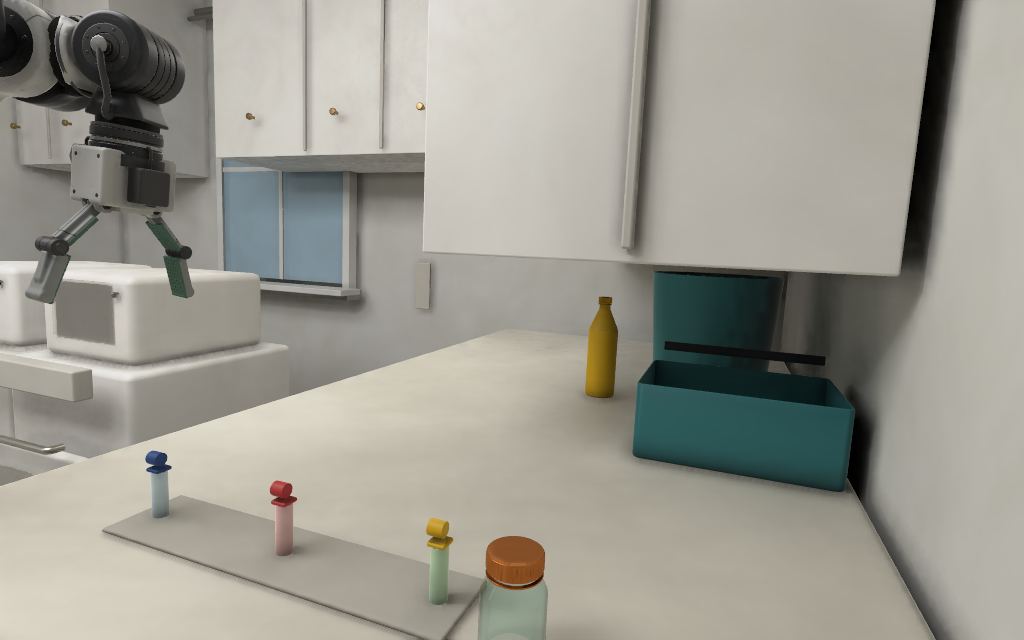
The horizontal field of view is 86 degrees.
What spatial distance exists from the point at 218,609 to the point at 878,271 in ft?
2.641

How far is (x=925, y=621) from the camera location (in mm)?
549

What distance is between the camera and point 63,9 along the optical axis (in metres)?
2.742

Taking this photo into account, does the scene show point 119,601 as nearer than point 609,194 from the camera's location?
Yes

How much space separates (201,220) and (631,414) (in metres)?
3.057

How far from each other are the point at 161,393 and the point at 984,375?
179.9 centimetres

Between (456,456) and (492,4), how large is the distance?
0.699m

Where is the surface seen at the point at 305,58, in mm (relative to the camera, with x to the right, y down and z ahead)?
(-853, -1080, 2287)

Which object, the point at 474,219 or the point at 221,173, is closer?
the point at 474,219

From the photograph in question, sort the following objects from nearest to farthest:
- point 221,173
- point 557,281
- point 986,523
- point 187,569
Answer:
point 986,523 → point 187,569 → point 557,281 → point 221,173

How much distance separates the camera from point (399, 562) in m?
0.592

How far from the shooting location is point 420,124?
2141 mm

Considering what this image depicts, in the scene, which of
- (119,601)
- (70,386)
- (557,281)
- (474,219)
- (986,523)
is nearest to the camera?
(986,523)

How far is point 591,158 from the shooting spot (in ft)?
2.579

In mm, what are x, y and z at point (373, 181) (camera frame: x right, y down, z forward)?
(-706, -706, 2824)

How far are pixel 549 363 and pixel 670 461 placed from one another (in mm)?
810

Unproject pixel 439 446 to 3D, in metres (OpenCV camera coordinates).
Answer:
(-0.125, 0.218, 0.955)

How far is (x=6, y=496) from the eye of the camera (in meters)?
0.709

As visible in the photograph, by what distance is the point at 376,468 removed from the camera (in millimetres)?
850

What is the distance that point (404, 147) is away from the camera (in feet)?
7.141

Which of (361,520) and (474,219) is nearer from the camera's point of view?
(361,520)

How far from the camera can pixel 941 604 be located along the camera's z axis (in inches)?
21.49

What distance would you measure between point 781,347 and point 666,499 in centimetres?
163.7
